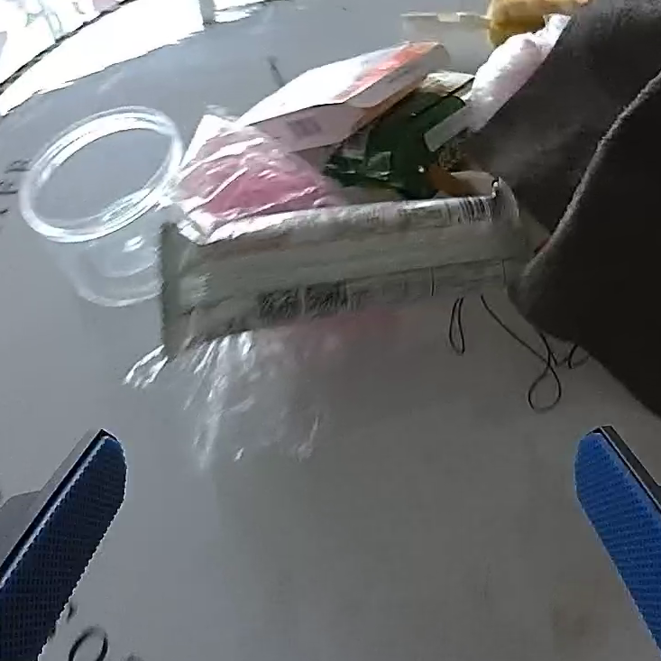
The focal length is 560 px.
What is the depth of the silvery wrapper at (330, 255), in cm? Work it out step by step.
Physical size ≈ 13.8 cm
Opposite edges: (159, 293), (520, 215)
Size in the image = √((520 - 159)² + (293 - 215)²) = 369 px
Depth = focal length × physical size / size in the image = 560 × 13.8 / 369 = 20.9 cm
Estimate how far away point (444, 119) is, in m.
0.252
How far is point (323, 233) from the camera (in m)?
0.194
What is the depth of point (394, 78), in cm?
24.2
